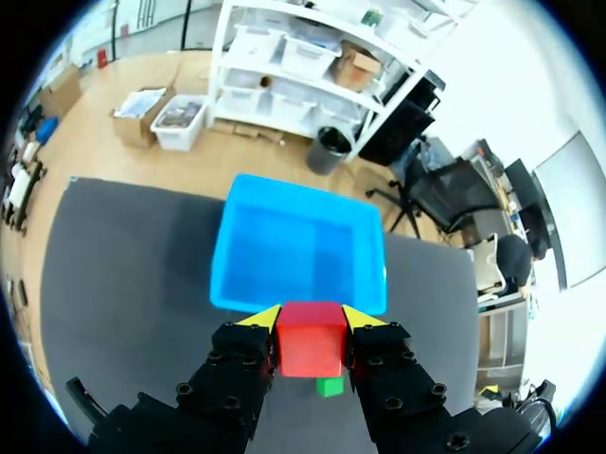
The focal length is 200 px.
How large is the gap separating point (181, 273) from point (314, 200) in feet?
0.730

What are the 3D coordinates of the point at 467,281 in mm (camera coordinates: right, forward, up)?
(497, 482, -160)

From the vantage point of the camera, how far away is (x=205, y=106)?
1.017 meters

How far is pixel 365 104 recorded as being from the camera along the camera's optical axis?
3.387ft

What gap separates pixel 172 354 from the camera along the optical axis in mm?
183

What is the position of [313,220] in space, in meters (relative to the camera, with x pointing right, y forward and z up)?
(0.004, 0.341, 0.018)

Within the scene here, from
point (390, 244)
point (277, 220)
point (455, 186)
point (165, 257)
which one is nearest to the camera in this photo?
point (165, 257)

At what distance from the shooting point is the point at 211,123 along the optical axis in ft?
3.778

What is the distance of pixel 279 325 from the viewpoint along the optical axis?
8.6 centimetres

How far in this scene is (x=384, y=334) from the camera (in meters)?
0.077

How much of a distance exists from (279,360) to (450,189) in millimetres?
1214

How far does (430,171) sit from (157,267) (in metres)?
1.219

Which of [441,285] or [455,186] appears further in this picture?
[455,186]

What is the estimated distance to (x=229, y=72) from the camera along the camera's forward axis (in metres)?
0.933

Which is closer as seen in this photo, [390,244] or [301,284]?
[301,284]

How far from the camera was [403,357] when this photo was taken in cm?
6.1

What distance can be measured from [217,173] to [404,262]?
3.700 ft

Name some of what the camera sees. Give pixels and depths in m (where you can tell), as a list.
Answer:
- red cube (311, 339): 0.086 m
- blue plastic box (298, 301)
